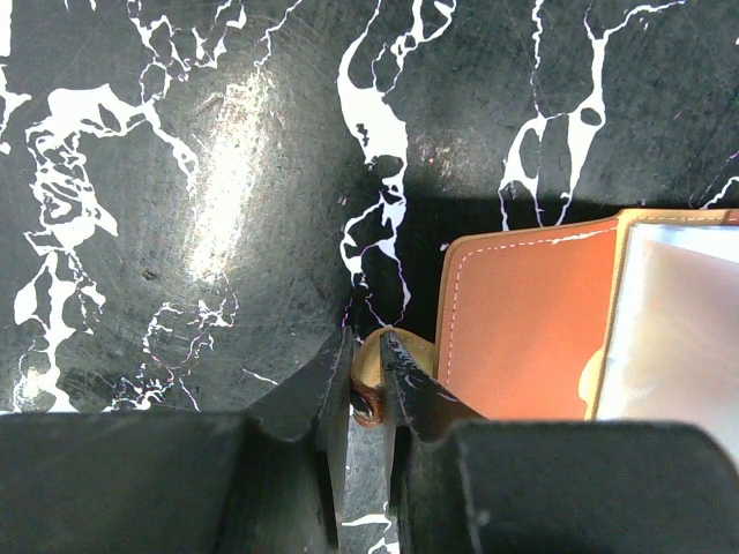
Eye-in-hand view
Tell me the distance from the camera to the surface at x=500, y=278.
4.8 inches.
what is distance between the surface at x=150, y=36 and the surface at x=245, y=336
3.7 inches.
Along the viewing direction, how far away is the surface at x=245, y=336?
6.1 inches.
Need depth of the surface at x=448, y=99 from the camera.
5.1 inches.
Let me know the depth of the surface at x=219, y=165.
5.2 inches.
